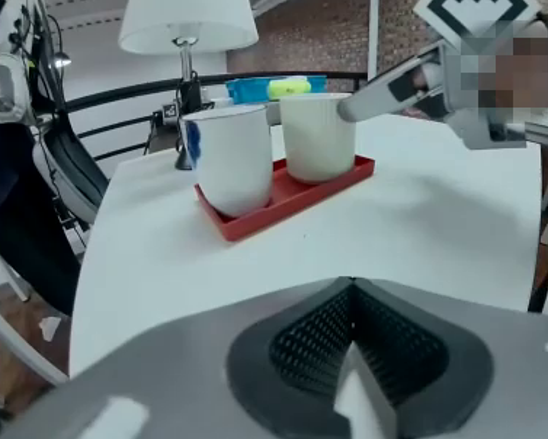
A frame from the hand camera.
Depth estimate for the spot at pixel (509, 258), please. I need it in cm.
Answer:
10.6
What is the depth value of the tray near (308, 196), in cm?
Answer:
21.7
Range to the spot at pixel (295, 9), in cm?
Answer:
276.8
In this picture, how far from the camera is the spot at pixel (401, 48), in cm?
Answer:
162.3
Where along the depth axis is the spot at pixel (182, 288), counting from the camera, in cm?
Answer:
16.3
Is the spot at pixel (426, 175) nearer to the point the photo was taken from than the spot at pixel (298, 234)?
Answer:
no
